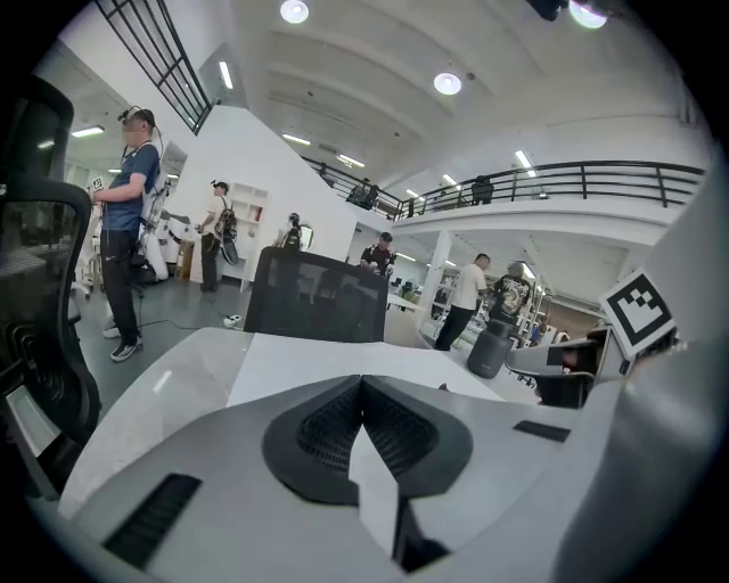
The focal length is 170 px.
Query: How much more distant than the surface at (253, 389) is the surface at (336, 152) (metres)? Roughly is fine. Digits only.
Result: 6.0
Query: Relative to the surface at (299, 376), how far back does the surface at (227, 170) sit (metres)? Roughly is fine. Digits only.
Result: 2.0
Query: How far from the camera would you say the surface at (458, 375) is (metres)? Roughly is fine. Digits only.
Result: 0.5
